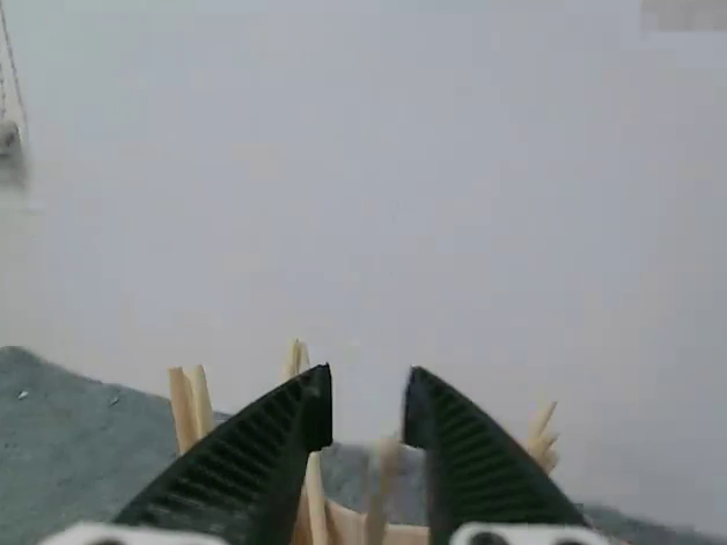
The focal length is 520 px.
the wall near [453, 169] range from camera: 13.6in
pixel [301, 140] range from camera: 15.0in
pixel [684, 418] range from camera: 13.0in
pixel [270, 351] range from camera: 17.6in
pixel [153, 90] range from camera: 16.5in
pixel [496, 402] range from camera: 14.9in
